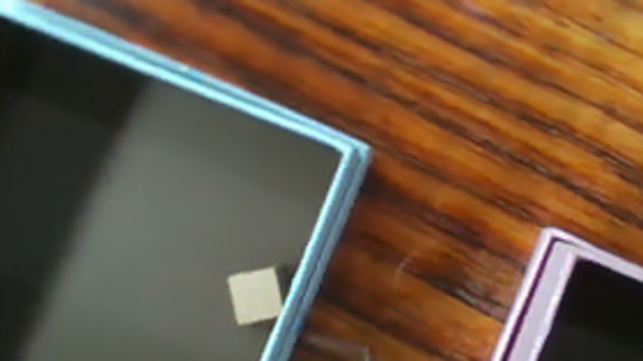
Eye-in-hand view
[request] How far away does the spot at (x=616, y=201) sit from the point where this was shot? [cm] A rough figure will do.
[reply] About 42 cm.
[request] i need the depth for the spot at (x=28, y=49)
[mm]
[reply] I'd estimate 438 mm.
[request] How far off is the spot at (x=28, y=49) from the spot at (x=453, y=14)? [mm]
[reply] Just about 170 mm.
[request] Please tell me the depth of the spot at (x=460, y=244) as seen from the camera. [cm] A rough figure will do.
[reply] It's about 43 cm away.
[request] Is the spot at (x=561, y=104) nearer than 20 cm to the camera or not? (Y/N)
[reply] N
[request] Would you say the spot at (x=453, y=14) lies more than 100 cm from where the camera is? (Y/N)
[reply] N
